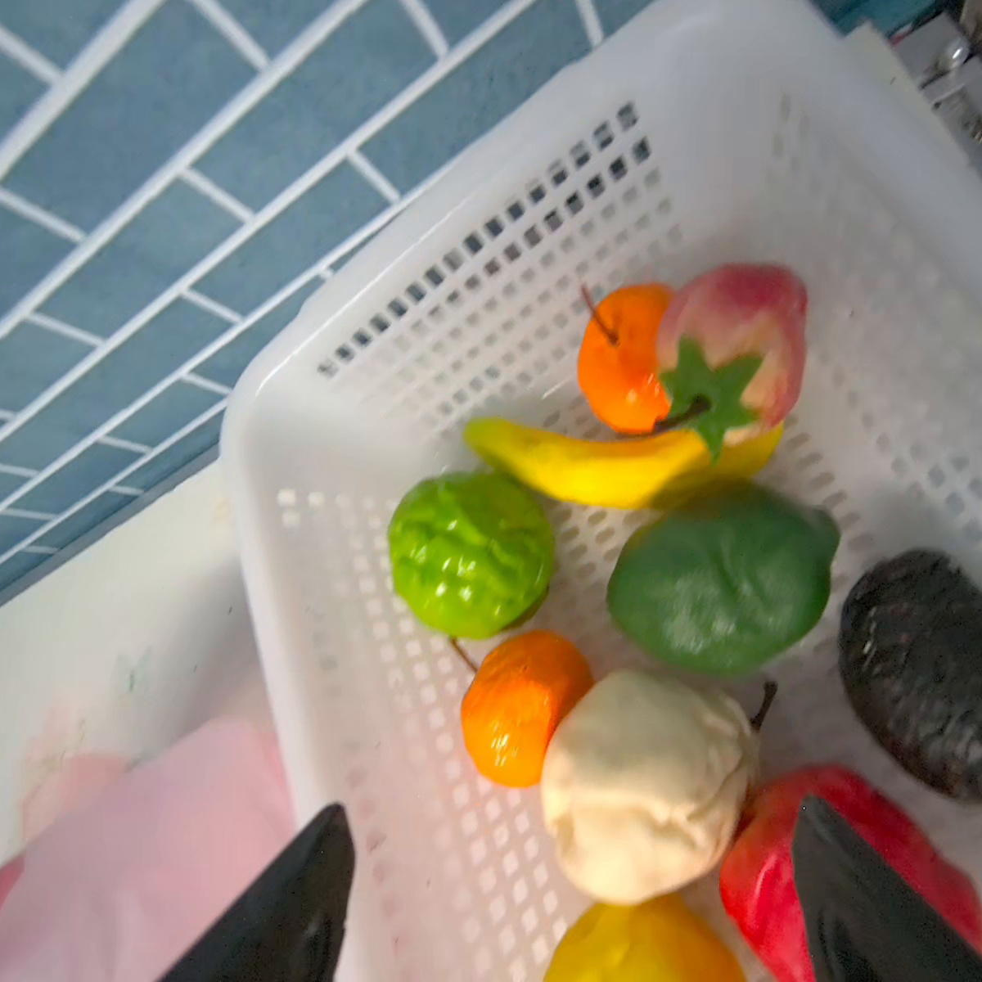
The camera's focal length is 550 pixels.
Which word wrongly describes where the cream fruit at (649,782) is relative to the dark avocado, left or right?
right
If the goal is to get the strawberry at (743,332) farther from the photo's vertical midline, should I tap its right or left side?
left
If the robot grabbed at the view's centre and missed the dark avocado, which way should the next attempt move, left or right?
right
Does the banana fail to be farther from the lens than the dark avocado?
no
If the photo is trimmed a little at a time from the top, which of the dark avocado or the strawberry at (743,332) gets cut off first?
the strawberry
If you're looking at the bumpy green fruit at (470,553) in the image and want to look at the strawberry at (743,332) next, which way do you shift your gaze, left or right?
right
